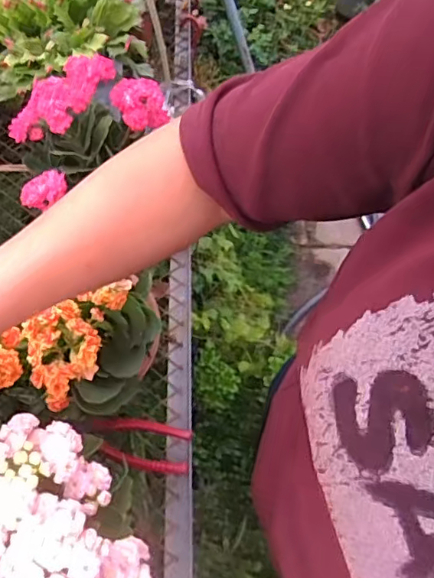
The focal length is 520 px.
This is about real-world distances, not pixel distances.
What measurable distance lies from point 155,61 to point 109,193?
60.8cm

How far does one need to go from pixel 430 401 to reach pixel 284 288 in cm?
111.5

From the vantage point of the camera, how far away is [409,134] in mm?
240

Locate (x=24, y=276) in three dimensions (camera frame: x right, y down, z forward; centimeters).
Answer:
(-12.5, -0.8, 32.6)

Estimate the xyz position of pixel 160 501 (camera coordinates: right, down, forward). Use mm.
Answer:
(-69, 236, 629)

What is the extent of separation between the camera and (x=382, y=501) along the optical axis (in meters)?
0.260

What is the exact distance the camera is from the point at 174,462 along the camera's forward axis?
0.635 metres

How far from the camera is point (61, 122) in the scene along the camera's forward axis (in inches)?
21.28

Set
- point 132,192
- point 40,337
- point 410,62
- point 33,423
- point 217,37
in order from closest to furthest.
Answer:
point 410,62 → point 132,192 → point 33,423 → point 40,337 → point 217,37

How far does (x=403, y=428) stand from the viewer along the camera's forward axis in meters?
0.249

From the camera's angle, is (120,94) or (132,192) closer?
(132,192)

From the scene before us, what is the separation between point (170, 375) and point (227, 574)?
0.394 meters

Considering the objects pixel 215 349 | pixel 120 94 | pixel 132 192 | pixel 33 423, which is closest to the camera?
pixel 132 192

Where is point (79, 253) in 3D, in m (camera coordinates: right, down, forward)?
(-0.092, -0.024, 0.340)

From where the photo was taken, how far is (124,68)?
2.402 ft

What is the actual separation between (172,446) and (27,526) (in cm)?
32.6

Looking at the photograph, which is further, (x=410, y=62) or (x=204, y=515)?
(x=204, y=515)

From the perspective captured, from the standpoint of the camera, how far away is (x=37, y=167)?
636mm

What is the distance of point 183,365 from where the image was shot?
705mm

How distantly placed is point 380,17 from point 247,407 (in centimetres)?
89.9

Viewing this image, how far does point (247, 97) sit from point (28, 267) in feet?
0.580

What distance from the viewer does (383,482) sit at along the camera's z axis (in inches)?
10.17
